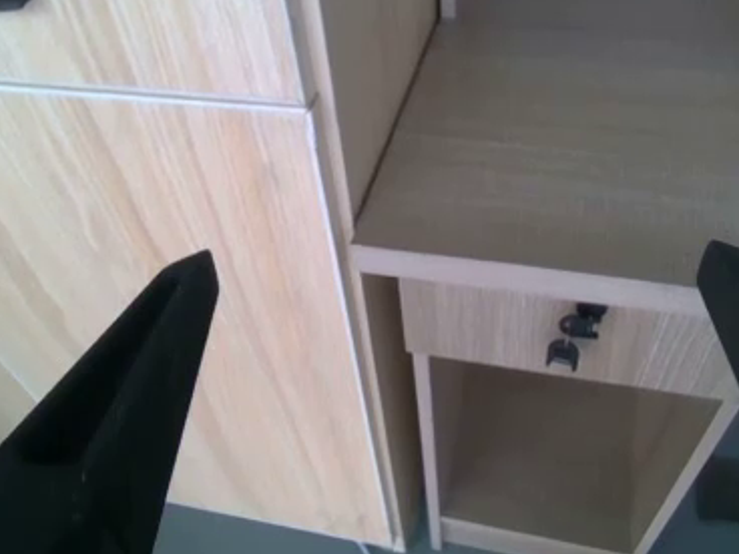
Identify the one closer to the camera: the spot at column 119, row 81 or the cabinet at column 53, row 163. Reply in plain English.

The spot at column 119, row 81.

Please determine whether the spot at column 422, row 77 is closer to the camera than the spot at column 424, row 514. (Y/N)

Y

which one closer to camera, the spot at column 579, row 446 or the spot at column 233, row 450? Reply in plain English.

The spot at column 233, row 450, by the look of it.

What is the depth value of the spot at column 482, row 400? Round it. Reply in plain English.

The camera is 101 centimetres from the spot at column 482, row 400.

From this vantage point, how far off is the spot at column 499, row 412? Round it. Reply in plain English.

Around 99 centimetres.

